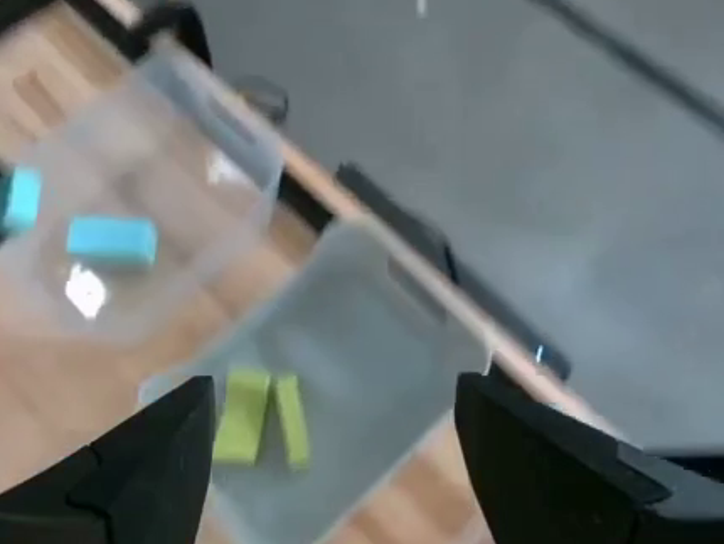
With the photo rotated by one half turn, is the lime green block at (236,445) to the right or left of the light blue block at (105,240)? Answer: left
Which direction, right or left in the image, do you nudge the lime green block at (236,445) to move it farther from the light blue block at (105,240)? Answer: right
